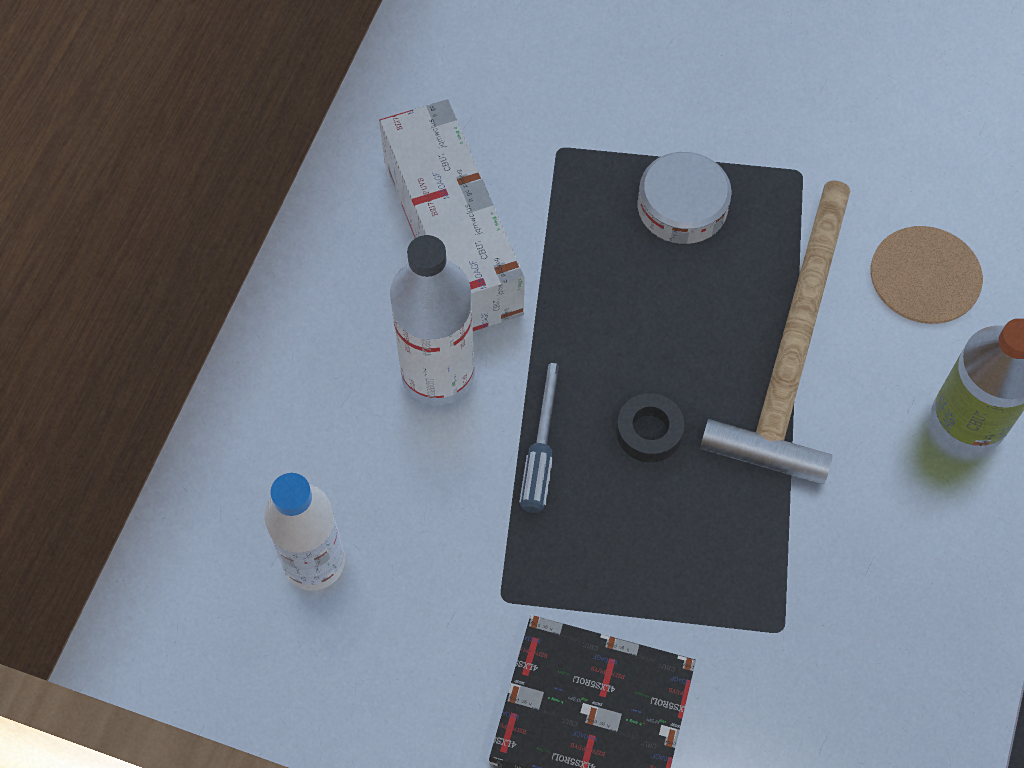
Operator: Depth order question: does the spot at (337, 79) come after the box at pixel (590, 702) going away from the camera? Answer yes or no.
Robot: Yes.
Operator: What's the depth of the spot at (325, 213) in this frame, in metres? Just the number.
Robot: 1.45
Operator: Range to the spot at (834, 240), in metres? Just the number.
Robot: 1.41
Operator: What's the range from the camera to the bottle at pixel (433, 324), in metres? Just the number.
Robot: 1.23
